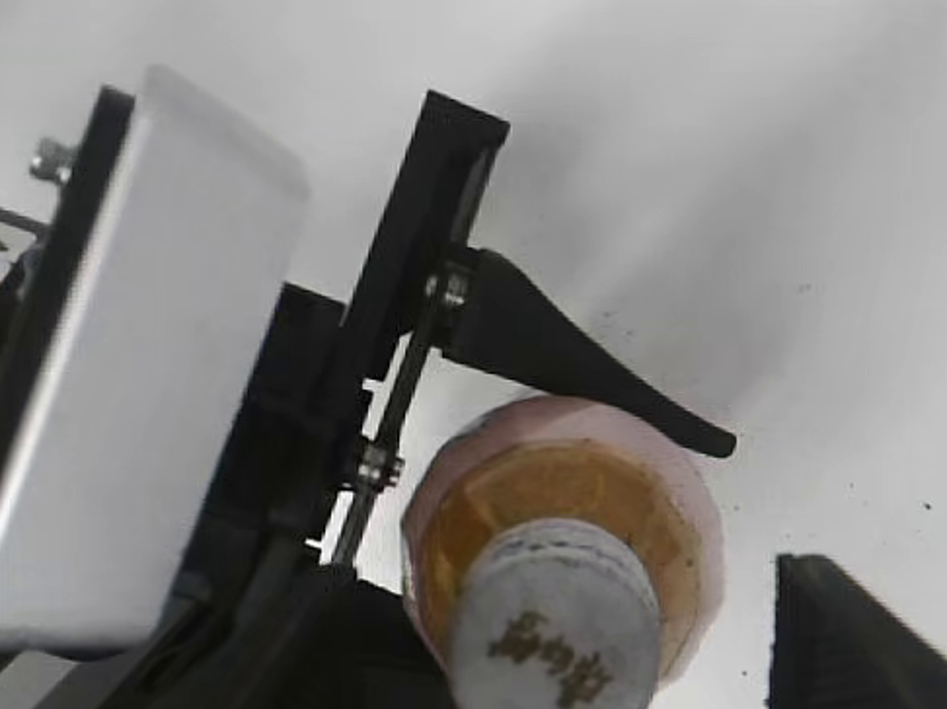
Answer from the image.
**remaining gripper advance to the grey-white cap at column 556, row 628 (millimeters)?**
Approximately 8 millimeters.

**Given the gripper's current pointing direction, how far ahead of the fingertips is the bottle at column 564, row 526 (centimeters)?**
2.5 centimeters or so.

